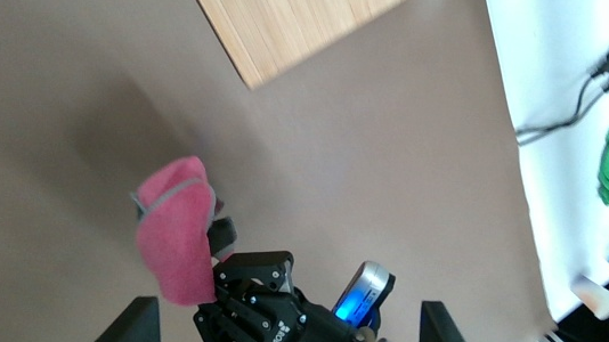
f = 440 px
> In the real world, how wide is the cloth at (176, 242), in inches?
Around 2.7 inches across.
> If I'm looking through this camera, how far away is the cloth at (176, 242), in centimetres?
I'd say 36.4 centimetres.
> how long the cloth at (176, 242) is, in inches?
Around 4.6 inches long.
